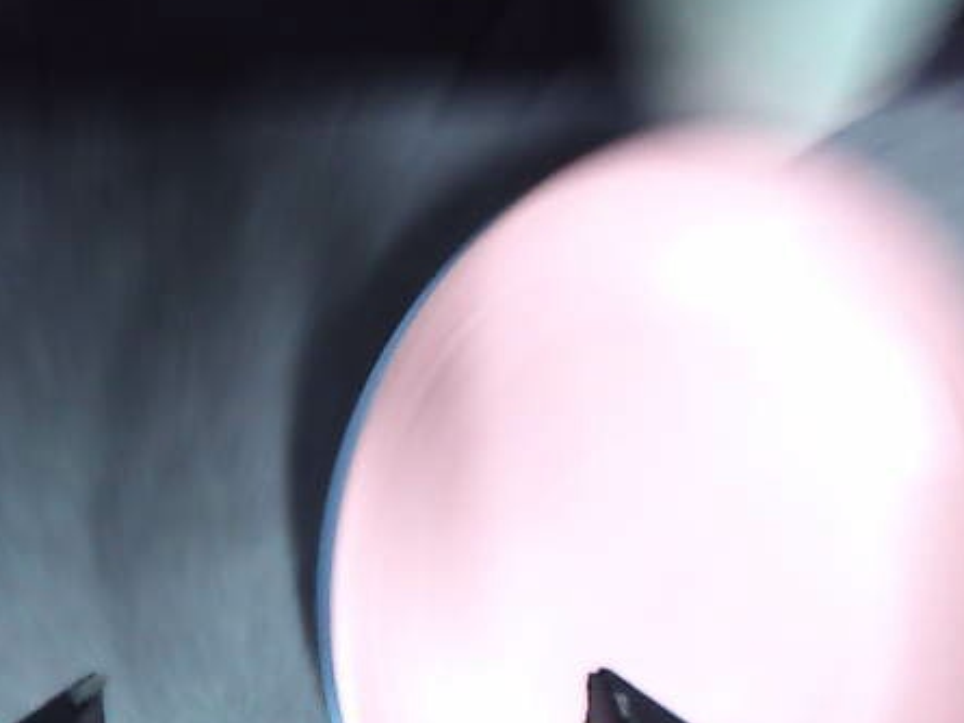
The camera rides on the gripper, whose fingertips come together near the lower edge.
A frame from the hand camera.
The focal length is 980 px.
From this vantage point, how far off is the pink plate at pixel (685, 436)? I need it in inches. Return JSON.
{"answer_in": 9.8}

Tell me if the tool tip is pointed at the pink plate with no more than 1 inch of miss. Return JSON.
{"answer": false}

